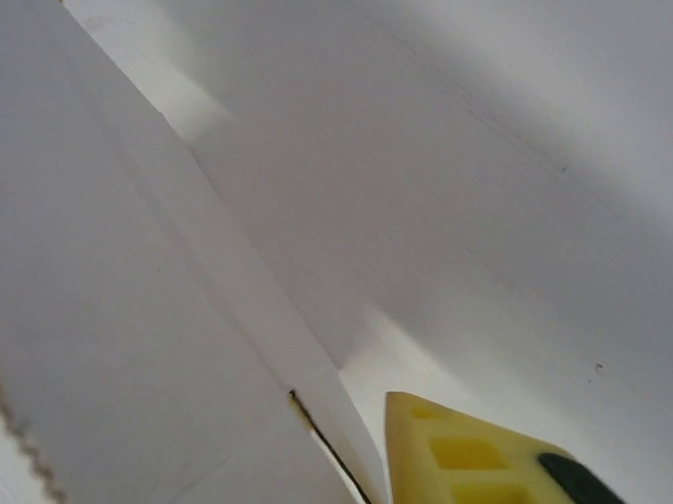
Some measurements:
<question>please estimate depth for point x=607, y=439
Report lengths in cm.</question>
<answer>18.1 cm</answer>
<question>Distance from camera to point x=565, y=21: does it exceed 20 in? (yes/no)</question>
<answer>no</answer>
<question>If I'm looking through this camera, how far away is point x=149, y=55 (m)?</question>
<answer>0.242 m</answer>
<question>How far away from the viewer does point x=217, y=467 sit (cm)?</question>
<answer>7.3 cm</answer>
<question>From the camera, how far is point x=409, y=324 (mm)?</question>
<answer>201 mm</answer>
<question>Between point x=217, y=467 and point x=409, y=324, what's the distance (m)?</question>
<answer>0.140 m</answer>
